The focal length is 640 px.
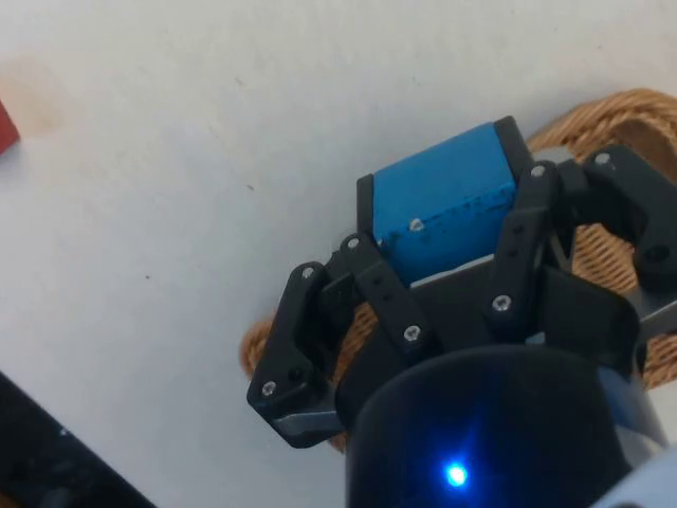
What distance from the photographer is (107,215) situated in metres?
0.45

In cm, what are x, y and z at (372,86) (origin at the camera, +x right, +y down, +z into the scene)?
(1.9, -10.5, 37.8)

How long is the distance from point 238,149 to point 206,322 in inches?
5.82

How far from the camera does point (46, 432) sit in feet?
5.35

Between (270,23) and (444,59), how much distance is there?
100 mm

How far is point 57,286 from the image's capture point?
1.589 feet

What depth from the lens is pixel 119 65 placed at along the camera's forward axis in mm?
385

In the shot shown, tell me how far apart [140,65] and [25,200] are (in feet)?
0.45

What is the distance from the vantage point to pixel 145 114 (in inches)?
15.78

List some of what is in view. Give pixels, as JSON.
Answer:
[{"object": "block", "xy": [444, 207]}]

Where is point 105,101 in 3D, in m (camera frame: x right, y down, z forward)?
(-0.145, -0.101, 0.398)

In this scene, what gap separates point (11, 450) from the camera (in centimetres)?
166.7

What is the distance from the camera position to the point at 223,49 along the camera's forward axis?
37.4cm

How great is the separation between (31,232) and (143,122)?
0.13m

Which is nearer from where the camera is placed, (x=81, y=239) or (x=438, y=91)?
(x=438, y=91)

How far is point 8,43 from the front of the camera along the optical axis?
384 millimetres

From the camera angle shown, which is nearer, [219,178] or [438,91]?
[438,91]

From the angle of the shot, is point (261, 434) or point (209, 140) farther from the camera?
point (261, 434)
